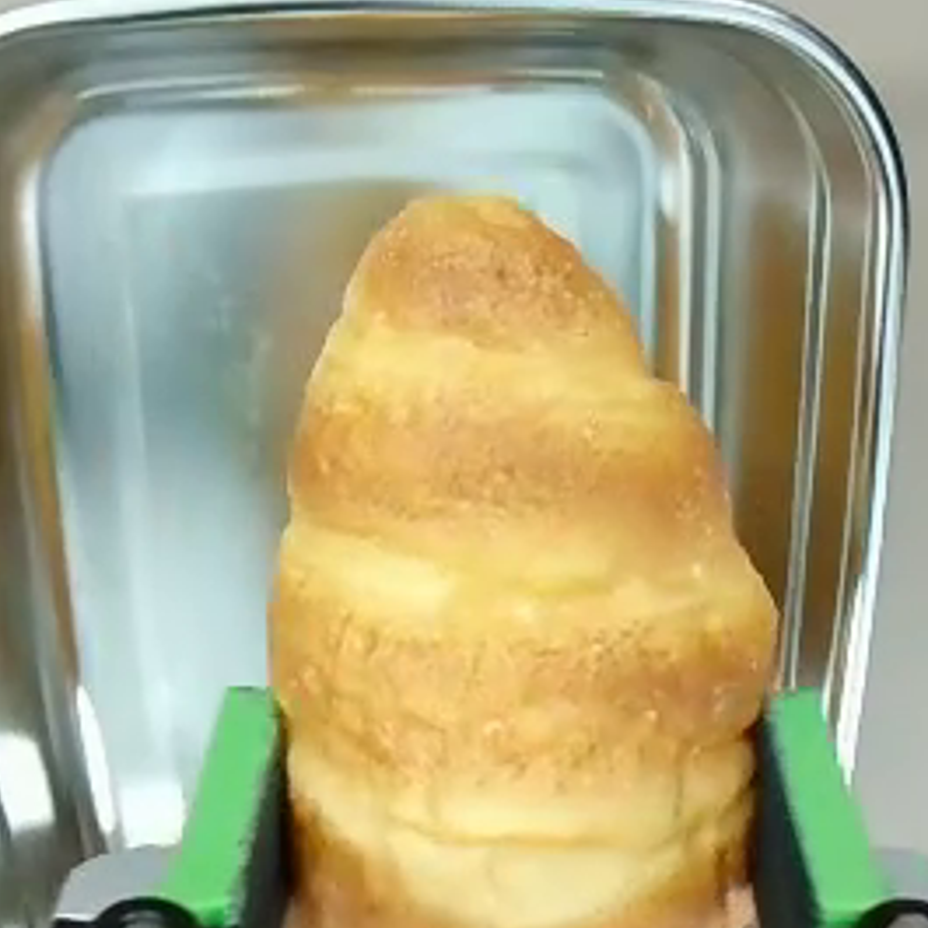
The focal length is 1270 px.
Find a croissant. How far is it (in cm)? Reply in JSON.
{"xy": [520, 625], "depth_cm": 12.0}
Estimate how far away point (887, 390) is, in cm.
16.1
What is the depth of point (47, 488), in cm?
19.1
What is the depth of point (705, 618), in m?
0.127
